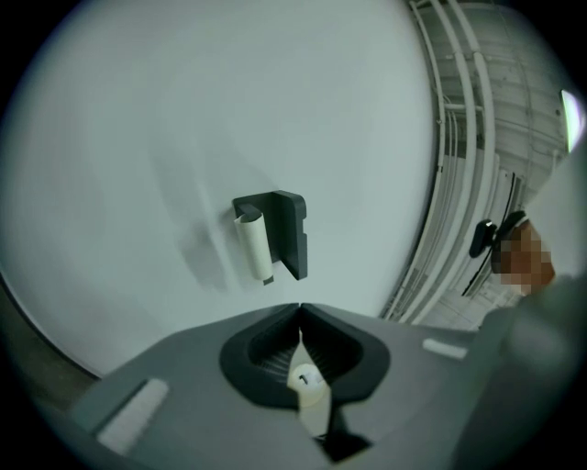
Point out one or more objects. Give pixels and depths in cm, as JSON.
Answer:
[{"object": "thin old roll", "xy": [255, 245], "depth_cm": 18.5}, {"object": "holder", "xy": [288, 233], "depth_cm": 25.0}]

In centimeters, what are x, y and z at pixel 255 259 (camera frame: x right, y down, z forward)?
(-5.6, 3.5, 19.2)

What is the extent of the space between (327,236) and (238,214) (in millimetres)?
217

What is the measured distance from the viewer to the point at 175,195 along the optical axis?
0.18 m

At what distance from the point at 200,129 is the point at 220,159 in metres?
0.06

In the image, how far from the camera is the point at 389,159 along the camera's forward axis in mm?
338

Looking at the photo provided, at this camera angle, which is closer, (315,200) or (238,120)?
(238,120)

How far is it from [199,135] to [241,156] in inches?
3.14

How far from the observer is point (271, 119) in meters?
0.20

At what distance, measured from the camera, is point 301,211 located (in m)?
0.21

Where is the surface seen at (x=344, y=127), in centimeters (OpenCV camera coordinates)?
(11.2, -24.3, 25.5)

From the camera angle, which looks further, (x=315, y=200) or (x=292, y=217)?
(x=315, y=200)

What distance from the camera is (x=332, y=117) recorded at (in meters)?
0.24

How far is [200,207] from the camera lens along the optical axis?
21.0cm

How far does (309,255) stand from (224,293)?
0.22 m

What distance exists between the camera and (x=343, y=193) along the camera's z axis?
318mm

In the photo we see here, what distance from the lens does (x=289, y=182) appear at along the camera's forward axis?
0.26 metres

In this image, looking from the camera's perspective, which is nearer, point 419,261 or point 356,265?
point 356,265
